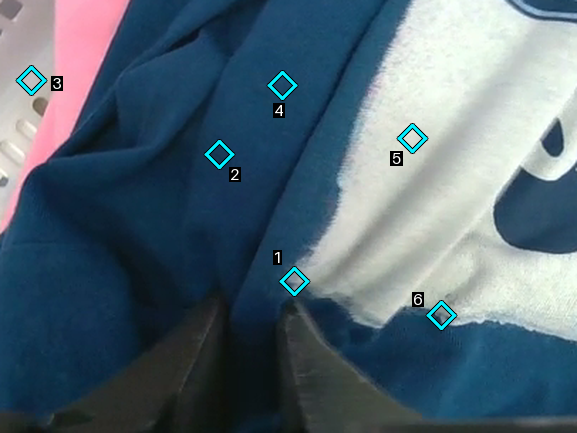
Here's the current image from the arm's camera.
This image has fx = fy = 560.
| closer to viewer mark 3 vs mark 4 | Mark 4 |
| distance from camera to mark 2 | 5.3 inches |
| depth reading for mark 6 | 5.9 inches |
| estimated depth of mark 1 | 5.3 inches |
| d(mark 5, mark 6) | 1.9 inches |
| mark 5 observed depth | 5.3 inches |
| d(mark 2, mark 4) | 0.9 inches |
